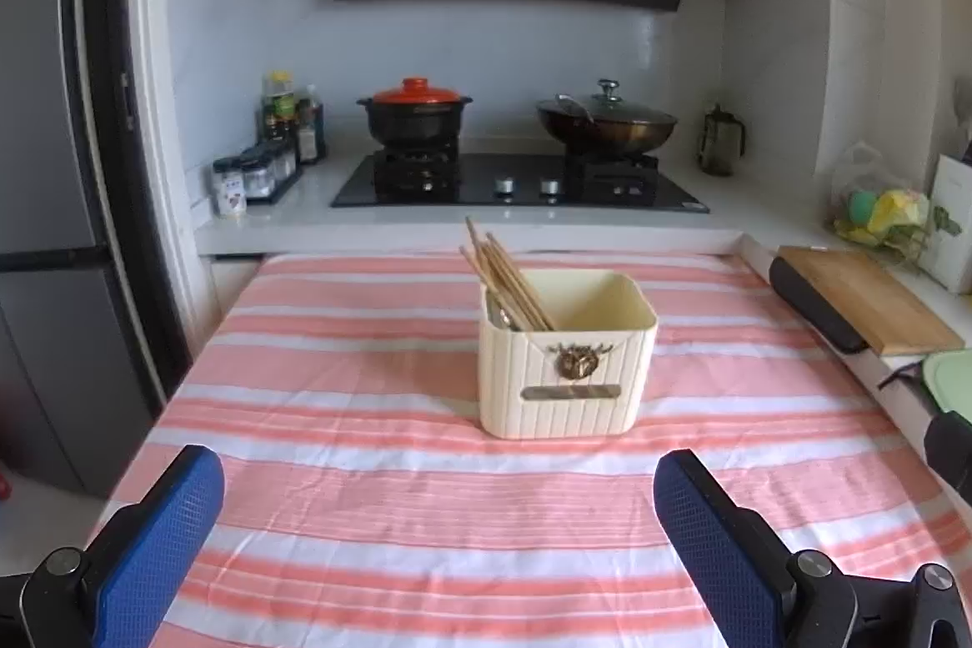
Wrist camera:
- Planning a pinch grasp on the red-lidded pot near (409, 116): how wide is it?
- 19.6 centimetres
- closest to cam between the red-lidded pot near (409, 116) and the striped cloth near (400, 575)?
- the striped cloth
